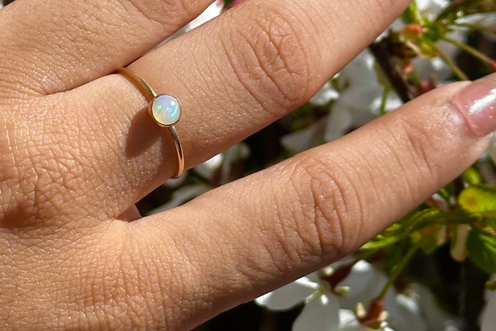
Relative to the camera, the gold ring @ [160, 113] sits at a depth of 26.5 centimeters.
Tip to tip, the gold ring @ [160, 113] measures about 1.9 centimeters.
